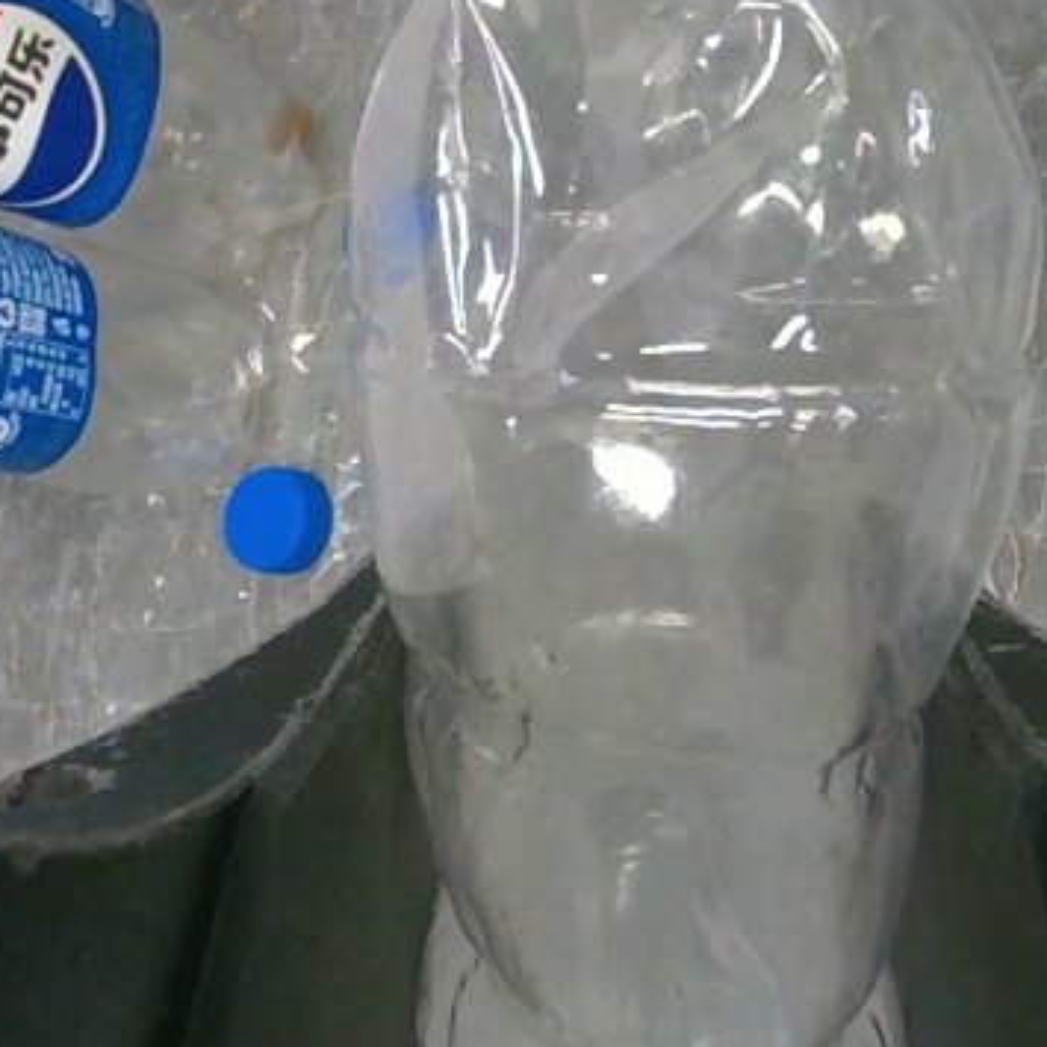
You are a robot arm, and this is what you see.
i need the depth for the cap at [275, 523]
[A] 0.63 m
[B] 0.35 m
B
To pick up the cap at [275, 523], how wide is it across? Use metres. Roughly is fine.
0.03 m
